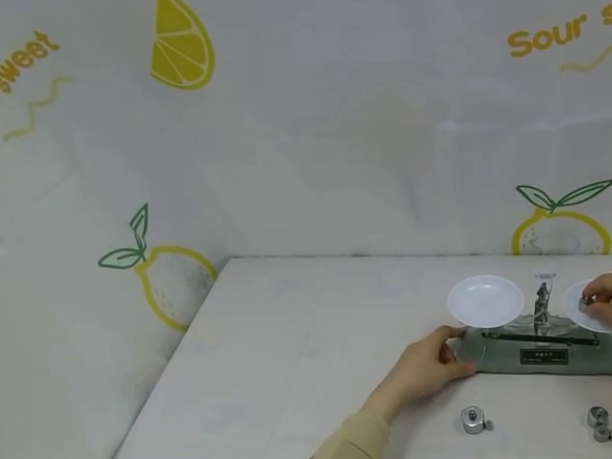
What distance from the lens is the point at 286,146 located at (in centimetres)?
60.4

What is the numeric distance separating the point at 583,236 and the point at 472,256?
16.3cm

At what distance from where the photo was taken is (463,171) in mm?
554

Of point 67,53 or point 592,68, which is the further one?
point 67,53

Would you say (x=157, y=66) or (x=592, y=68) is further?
(x=157, y=66)

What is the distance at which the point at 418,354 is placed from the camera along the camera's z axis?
50.2 centimetres

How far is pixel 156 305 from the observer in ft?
2.37

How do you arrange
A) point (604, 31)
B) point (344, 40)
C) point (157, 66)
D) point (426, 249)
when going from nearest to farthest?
point (604, 31), point (344, 40), point (157, 66), point (426, 249)

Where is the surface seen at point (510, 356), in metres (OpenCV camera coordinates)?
(0.230, 0.160, 0.510)

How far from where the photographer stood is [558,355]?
0.49 metres

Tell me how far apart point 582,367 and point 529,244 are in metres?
0.22

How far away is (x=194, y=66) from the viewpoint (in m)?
0.55

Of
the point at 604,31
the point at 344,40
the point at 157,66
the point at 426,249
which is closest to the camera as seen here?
the point at 604,31

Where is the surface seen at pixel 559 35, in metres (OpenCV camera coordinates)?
(0.217, -0.187, 0.400)

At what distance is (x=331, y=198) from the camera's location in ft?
2.16

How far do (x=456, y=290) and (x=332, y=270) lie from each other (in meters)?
0.28

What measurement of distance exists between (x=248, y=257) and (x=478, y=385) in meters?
0.45

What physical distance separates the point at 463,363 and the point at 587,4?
409 millimetres

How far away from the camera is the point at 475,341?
546 mm

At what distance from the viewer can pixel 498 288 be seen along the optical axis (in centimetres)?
49.1

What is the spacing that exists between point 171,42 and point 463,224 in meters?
0.39

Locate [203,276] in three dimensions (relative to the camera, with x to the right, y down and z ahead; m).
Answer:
(-0.155, 0.085, 0.819)
